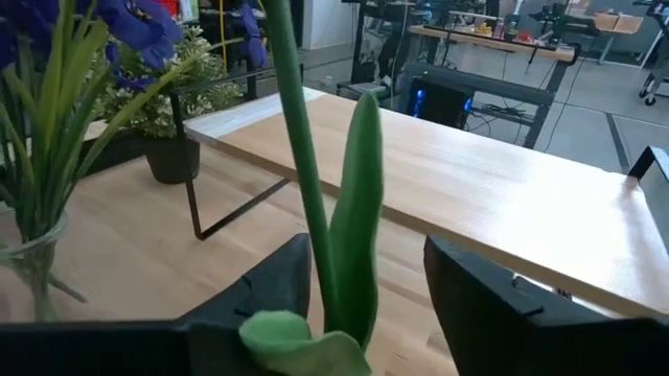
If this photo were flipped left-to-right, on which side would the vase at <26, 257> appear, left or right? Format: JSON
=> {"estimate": "right"}
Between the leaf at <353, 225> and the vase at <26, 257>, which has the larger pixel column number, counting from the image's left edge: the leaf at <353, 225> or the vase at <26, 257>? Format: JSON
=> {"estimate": "the leaf"}
